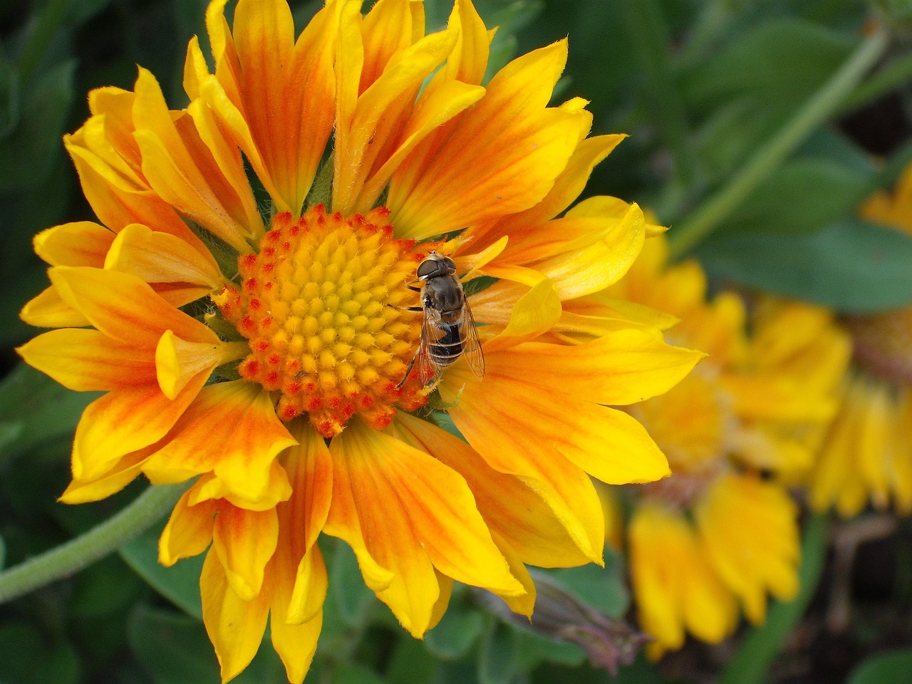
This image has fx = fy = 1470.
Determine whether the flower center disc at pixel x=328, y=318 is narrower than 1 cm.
no
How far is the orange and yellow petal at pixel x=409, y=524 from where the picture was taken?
around 13.9 cm
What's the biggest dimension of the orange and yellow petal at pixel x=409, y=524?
around 2.1 cm
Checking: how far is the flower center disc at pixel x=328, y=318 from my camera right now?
around 14.7 cm
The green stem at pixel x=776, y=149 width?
around 0.3 cm
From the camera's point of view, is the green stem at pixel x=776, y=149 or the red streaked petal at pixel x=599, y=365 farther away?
the green stem
